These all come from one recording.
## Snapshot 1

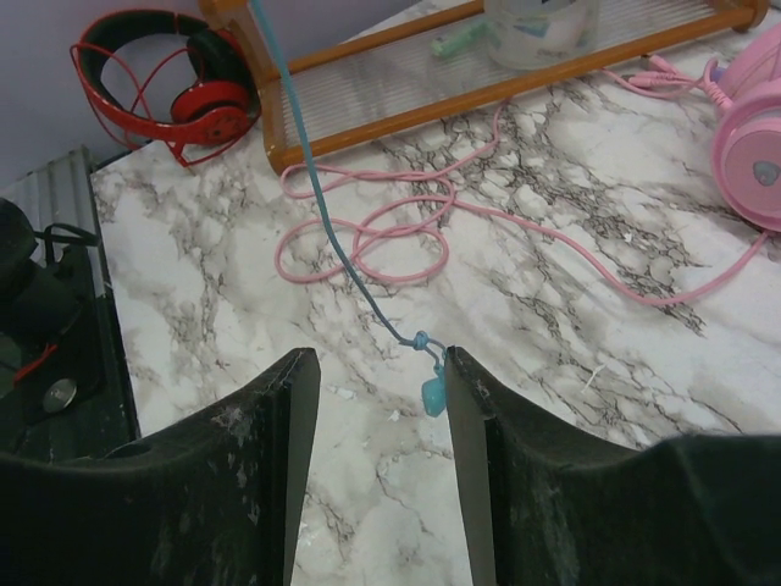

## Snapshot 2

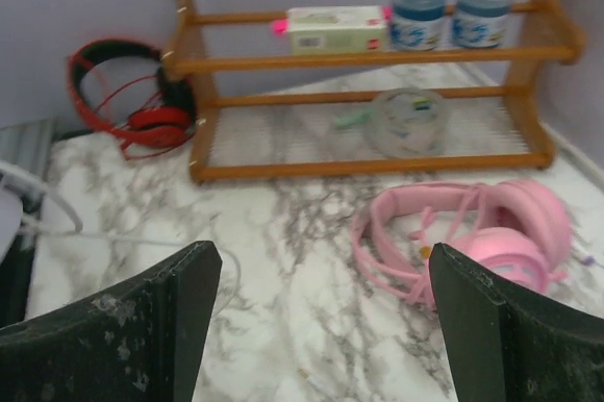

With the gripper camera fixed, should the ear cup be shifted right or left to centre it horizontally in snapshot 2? left
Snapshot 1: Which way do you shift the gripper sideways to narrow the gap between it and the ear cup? right
